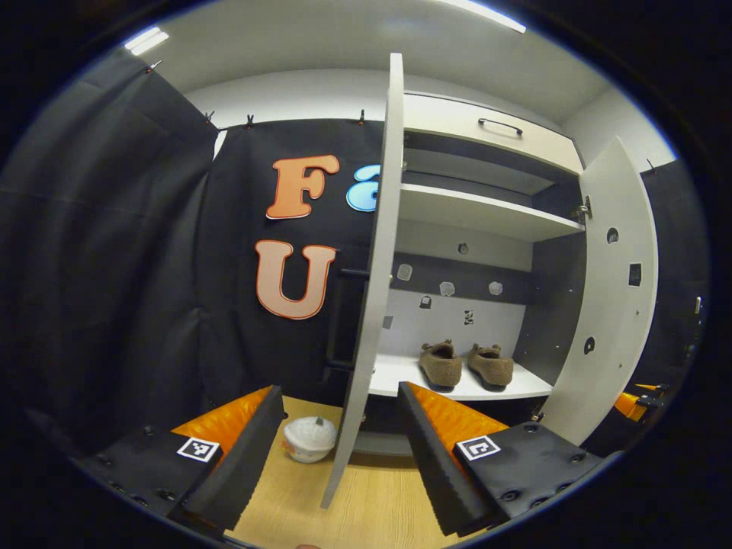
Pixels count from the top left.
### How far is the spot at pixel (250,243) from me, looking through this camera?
It's 90.7 cm away.

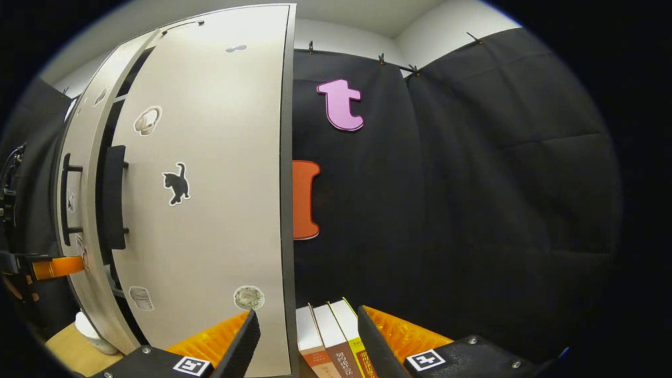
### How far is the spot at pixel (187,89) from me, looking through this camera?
It's 22.0 cm away.

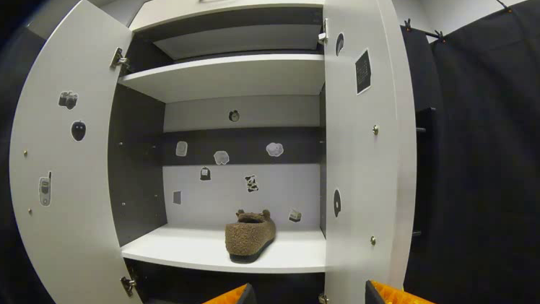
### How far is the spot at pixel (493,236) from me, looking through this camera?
It's 49.7 cm away.

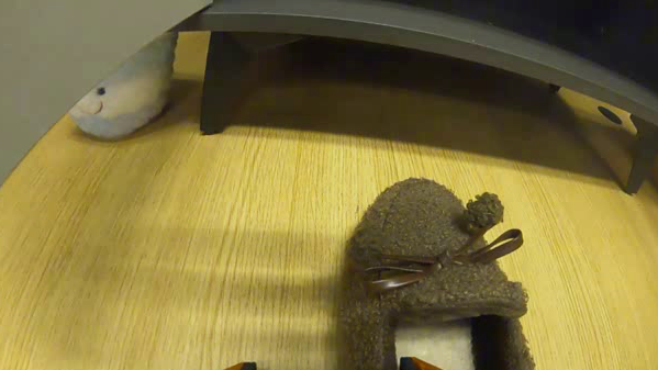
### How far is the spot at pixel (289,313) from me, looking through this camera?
It's 17.6 cm away.

